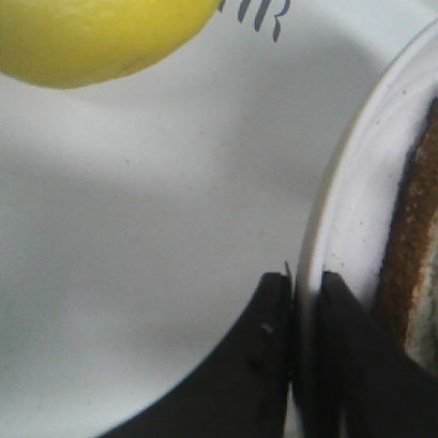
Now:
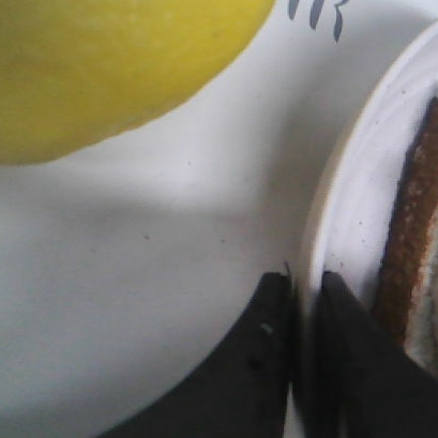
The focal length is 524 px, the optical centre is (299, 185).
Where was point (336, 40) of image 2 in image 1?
[275, 41]
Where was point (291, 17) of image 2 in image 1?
[240, 20]
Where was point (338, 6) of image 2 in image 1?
[278, 17]
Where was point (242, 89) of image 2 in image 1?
[200, 69]
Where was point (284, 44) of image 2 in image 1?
[233, 40]
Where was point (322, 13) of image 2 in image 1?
[265, 20]
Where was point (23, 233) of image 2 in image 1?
[43, 147]
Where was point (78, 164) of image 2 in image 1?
[82, 106]
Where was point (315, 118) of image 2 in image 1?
[256, 97]
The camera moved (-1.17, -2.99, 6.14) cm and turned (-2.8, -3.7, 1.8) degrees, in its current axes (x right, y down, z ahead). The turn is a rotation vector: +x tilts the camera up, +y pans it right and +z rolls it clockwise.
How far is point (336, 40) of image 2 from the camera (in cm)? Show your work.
In image 1: (275, 41)
Lens distortion: small
Corrected for the turn = (275, 41) rotated by (2.8, 3.7, -1.8) degrees = (304, 14)
Shift in x = 304 − 336 = -32 px
Pixels from centre = 304 − 299 = 5 px
Depth = (focal length × move right − pixels from centre × move ahead) ÷ shift = (524 × (-1.17) − 5 × 6.14) ÷ (-32) = (-613.08 − 30.7) ÷ (-32) = -643.78 ÷ (-32) = 20.1 cm
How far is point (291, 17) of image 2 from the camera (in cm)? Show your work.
In image 1: (240, 20)
Lens distortion: small
Corrected for the turn = (240, 20) rotated by (2.8, 3.7, -1.8) degrees = (268, -6)
Shift in x = 268 − 291 = -23 px
Pixels from centre = 268 − 299 = -31 px
Depth = (focal length × move right − pixels from centre × move ahead) ÷ shift = (524 × (-1.17) − (-31) × 6.14) ÷ (-23) = (-613.08 − (-190.34)) ÷ (-23) = -422.74 ÷ (-23) = 18.4 cm
